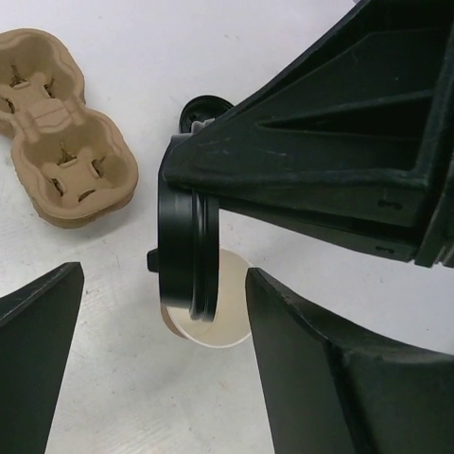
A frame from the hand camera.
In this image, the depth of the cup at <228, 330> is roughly 32.9 cm.
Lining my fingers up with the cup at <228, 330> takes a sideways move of 5.1 cm to the right.
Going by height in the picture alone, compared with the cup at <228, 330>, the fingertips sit higher.
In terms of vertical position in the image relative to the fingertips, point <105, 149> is further up.
